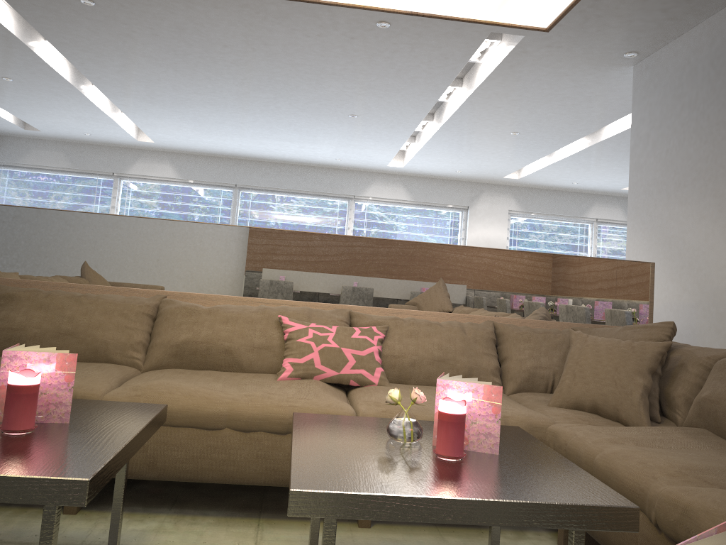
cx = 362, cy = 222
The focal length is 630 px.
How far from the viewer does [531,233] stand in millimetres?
9882

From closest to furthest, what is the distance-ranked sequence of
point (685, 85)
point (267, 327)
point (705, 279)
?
point (267, 327), point (705, 279), point (685, 85)

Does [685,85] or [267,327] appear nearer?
[267,327]

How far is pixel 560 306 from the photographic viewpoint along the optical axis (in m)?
2.99

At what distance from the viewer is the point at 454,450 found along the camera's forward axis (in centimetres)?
139

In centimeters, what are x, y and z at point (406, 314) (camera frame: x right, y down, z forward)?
(20, 42, 291)

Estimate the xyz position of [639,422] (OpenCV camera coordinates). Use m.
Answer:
(0.93, 0.67, 2.10)

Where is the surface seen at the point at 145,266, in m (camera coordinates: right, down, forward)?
(-0.98, 0.19, 2.82)

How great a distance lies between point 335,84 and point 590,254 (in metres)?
6.12

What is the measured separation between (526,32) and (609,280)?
6.09 feet

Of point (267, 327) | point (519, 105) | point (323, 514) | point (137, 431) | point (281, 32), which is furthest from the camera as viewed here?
point (519, 105)

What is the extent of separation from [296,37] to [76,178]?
20.0ft

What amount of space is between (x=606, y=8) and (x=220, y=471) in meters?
3.24

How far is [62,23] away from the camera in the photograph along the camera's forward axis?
4.57 meters

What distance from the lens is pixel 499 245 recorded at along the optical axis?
9635 millimetres

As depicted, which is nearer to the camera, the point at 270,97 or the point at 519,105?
the point at 519,105

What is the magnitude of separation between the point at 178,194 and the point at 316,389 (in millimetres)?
7672

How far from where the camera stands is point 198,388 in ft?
6.79

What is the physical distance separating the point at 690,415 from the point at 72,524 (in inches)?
78.4

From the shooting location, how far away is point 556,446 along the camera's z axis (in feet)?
6.51

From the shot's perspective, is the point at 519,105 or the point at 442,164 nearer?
the point at 519,105

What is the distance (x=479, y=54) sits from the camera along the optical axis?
502 cm

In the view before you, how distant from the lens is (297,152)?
8.56m
